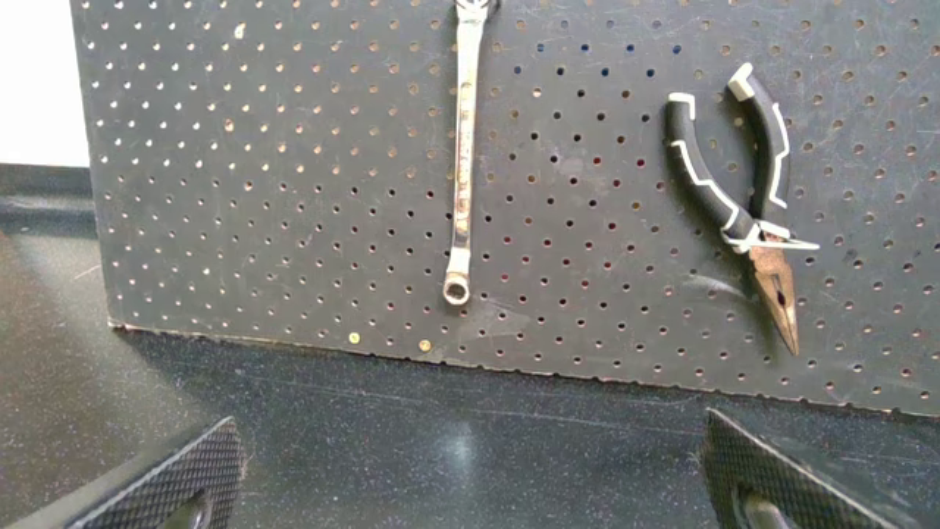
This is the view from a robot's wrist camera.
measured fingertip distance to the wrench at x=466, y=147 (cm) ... 22.4
